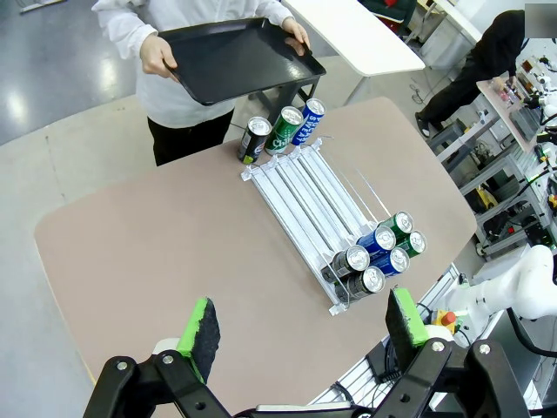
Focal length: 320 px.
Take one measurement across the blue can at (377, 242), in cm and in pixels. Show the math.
True size: about 5.2 cm
Edges: (371, 232), (385, 253)
Size in the image = sqrt((385 - 371)^2 + (253 - 232)^2) = 25 px
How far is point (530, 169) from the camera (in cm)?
168.7
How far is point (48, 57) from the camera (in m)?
1.631
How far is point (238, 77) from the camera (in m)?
0.633
